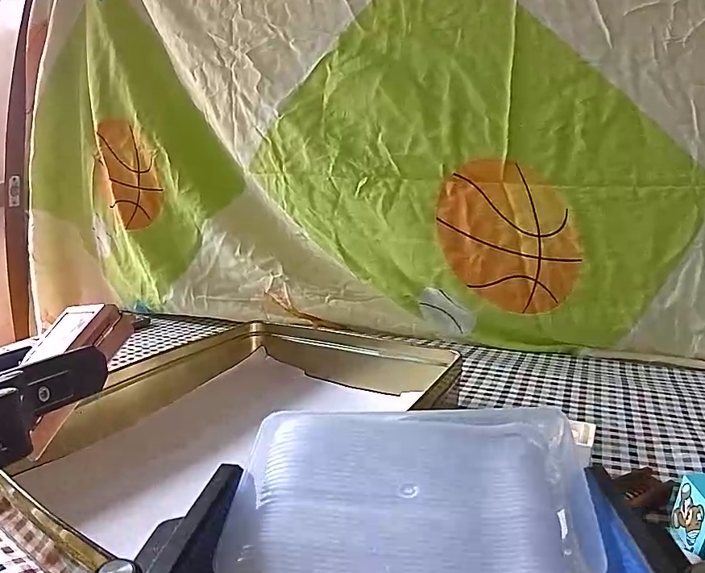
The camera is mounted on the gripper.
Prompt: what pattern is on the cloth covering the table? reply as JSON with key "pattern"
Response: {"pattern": "checkered"}

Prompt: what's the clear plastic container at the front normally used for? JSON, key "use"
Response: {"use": "storing things"}

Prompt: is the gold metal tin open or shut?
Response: The gold metal tin is open.

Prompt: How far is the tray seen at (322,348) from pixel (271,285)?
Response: 8.3 inches

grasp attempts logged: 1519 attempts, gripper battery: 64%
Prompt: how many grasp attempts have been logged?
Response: 1519 grasp attempts have been logged.

